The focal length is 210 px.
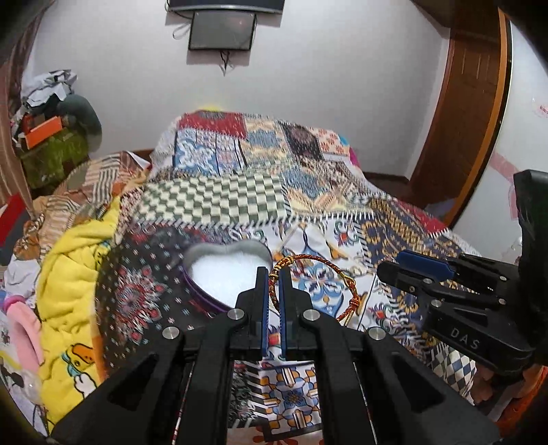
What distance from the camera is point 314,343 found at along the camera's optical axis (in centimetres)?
6.6

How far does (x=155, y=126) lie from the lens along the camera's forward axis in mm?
1208

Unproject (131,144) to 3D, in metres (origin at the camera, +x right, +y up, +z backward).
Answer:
(-1.064, 0.565, -1.220)

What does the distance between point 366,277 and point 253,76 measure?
1.410 meters

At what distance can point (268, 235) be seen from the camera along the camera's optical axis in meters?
0.306

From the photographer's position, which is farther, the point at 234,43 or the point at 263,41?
the point at 263,41

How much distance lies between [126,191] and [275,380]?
1.766 ft

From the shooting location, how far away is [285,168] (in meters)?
0.527

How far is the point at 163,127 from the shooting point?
1235mm

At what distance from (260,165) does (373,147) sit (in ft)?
5.365

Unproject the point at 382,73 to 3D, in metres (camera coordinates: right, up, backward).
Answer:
(0.903, 1.231, -1.272)

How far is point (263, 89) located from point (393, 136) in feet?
4.377

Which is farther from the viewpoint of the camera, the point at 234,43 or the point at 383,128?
the point at 383,128

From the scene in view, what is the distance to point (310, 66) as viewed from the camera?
118.8 cm

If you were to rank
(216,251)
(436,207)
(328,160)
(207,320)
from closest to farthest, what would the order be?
(207,320), (216,251), (328,160), (436,207)

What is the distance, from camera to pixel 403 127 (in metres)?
1.665

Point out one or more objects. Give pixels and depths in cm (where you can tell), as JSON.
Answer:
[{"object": "patchwork bed quilt", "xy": [343, 219], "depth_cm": 33.0}, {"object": "red-and-gold braided cord bracelet", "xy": [316, 273]}]

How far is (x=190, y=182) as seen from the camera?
342 mm
